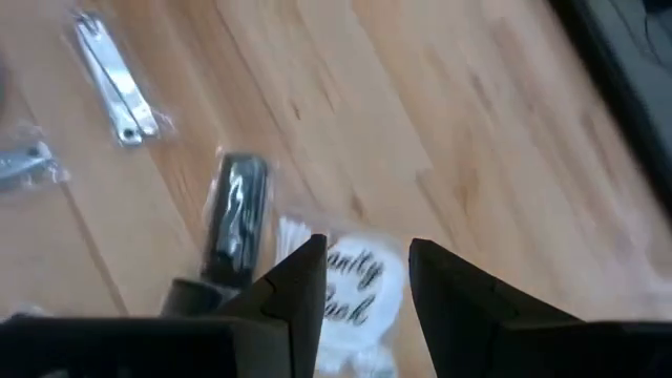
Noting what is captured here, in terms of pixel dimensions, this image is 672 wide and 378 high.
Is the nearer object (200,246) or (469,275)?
(469,275)

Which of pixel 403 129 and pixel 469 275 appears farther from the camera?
pixel 403 129

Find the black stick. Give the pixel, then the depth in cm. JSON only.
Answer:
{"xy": [236, 214], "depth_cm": 20.4}

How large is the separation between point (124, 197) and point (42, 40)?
3.95 inches

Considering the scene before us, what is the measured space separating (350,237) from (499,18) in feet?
0.87

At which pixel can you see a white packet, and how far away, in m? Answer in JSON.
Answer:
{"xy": [352, 289], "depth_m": 0.192}

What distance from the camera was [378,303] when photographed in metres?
0.19

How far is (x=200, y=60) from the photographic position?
217 mm

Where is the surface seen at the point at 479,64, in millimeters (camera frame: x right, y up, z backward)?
(126, 111, -298)

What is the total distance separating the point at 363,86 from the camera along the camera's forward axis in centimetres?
25.4

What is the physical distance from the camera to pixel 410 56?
0.28m

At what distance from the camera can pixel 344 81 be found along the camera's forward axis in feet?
0.82

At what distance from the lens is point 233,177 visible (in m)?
0.21

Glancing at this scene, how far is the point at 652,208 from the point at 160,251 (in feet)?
1.45

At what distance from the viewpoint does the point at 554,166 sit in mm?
304

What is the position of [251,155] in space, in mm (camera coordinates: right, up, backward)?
(-53, 22, -216)

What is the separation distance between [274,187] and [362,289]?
0.08 meters

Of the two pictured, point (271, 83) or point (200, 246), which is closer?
point (200, 246)

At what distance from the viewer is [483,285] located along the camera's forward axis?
0.07 metres
